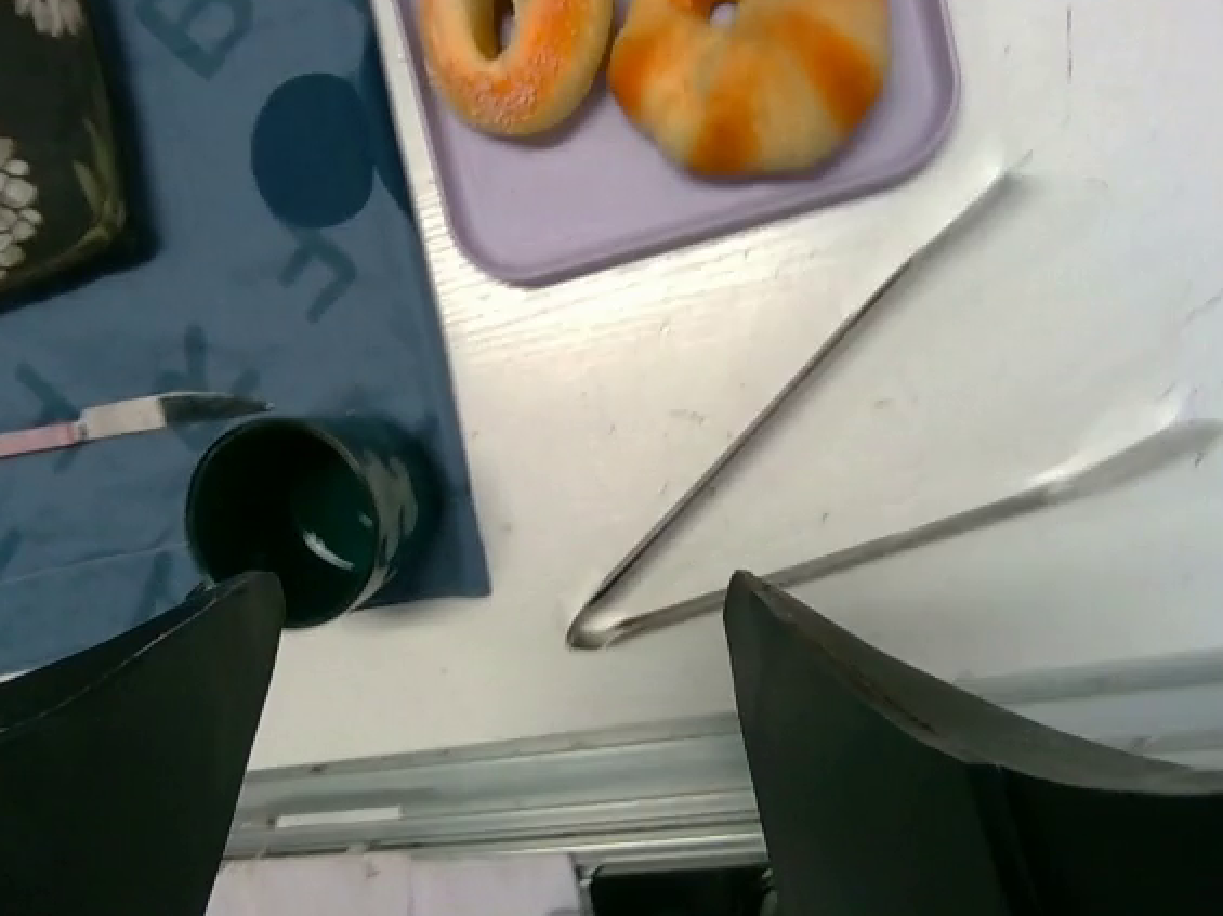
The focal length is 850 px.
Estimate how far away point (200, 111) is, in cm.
41.6
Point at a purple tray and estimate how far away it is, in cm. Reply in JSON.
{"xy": [583, 200], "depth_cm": 38.3}
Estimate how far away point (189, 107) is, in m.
0.42
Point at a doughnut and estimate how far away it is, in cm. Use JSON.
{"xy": [765, 92], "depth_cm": 31.9}
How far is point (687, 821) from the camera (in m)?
0.42
